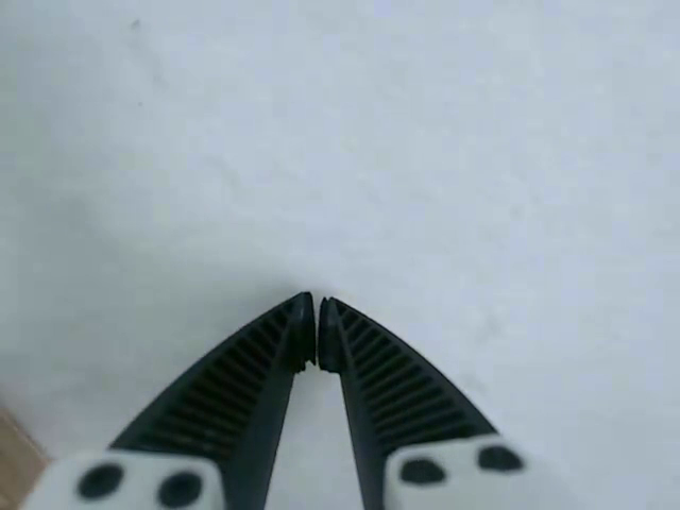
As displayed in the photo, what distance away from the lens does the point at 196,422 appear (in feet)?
0.288

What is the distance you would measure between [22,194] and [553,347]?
0.499 ft

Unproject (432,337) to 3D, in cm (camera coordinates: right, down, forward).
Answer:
(2.9, 2.6, 14.0)

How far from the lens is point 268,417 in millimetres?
100

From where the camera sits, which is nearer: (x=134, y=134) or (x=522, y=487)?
(x=522, y=487)

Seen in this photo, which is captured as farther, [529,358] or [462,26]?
[529,358]

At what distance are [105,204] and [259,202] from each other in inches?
1.60

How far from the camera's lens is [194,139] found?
0.398ft

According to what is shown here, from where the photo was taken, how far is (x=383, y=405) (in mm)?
94

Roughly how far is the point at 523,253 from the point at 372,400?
0.064m

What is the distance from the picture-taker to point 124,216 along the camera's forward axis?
129mm

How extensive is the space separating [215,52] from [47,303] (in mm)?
85

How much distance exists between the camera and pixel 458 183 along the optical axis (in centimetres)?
12.5

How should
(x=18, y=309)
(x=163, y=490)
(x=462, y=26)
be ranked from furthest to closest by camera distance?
1. (x=18, y=309)
2. (x=462, y=26)
3. (x=163, y=490)

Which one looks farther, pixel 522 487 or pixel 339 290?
pixel 339 290

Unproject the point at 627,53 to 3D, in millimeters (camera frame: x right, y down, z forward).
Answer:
(69, -46, 114)

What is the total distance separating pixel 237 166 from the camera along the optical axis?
123mm

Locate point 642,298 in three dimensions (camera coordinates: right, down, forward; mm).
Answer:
(86, 14, 135)

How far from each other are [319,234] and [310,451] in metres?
0.074

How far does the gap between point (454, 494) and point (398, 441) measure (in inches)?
0.64

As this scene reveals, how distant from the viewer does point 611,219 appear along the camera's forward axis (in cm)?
12.8

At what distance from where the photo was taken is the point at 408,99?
0.386ft

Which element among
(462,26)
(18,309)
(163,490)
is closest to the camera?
(163,490)
